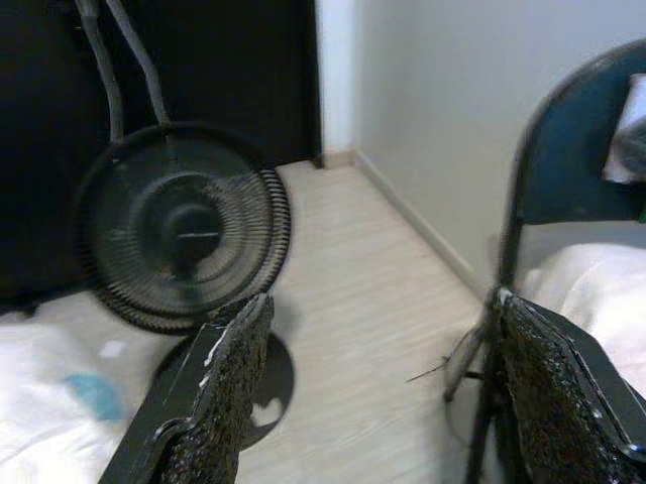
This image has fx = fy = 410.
(1) How far is the spot at column 563, row 424 from where the picture was taken? Tell me briefly.
Solution: Estimated at 73 mm.
(2) Depth to the fan at column 183, row 227, please. Tell me briefly.
Solution: 614 mm, roughly.
(3) Along the viewing direction, how far away is the spot at column 560, row 401? Tell me briefly.
Solution: The spot at column 560, row 401 sits about 74 mm away.
